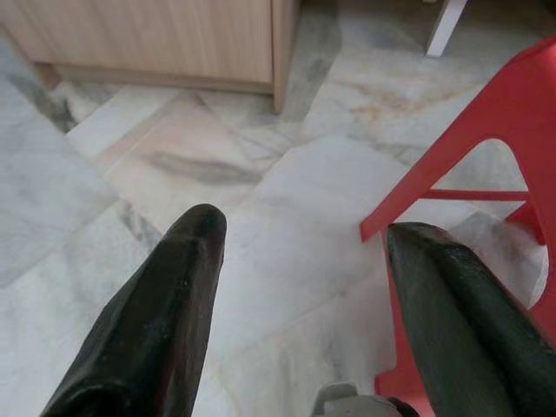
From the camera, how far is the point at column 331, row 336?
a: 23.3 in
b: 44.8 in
a
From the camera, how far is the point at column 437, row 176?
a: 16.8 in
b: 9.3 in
a
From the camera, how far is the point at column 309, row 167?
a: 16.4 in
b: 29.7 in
b
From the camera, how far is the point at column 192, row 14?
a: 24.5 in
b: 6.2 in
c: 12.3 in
a
